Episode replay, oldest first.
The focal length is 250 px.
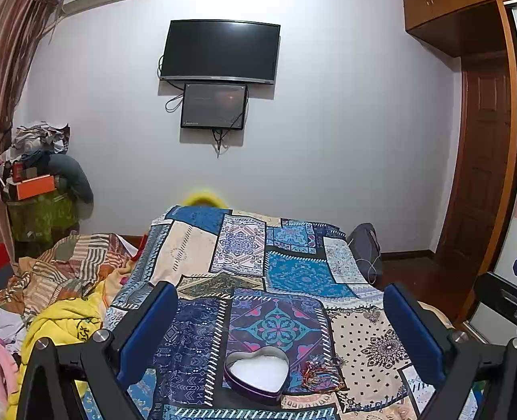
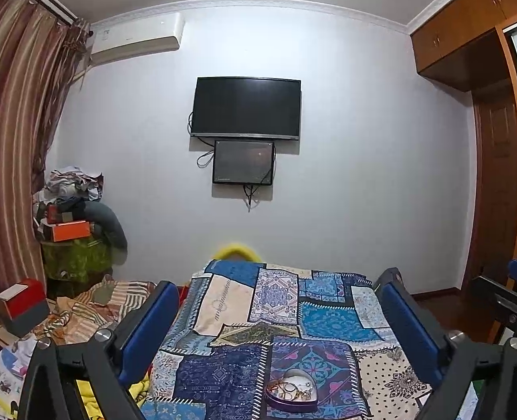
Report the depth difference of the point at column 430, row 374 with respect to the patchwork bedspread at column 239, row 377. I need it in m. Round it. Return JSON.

{"estimate_m": -0.4}

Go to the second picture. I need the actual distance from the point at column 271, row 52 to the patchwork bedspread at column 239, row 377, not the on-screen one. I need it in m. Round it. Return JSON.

{"estimate_m": 1.9}

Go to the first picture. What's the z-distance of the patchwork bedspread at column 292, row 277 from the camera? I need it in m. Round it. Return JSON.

{"estimate_m": 0.8}

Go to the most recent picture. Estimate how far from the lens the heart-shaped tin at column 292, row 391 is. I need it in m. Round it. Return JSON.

{"estimate_m": 0.4}

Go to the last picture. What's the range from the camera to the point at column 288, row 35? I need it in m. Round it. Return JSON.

{"estimate_m": 1.6}

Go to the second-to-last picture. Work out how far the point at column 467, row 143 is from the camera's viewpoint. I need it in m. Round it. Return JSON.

{"estimate_m": 1.5}

